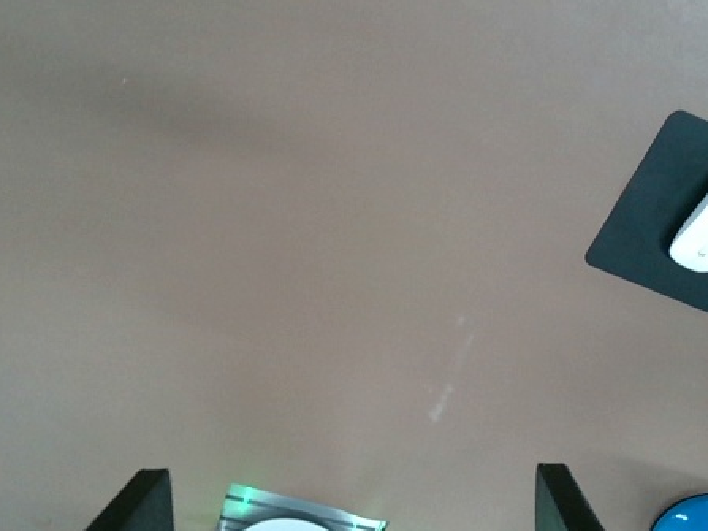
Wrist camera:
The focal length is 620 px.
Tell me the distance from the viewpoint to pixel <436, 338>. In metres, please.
About 0.626 metres from the camera.
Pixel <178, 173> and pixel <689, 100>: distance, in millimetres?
They're about 453 millimetres apart.
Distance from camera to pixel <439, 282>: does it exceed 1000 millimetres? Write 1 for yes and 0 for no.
0
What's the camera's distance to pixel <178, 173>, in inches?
Estimated at 22.1 inches.
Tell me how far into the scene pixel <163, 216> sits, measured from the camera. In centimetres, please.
Roughly 58.3 centimetres from the viewpoint.
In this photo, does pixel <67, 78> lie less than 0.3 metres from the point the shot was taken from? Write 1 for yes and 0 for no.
0
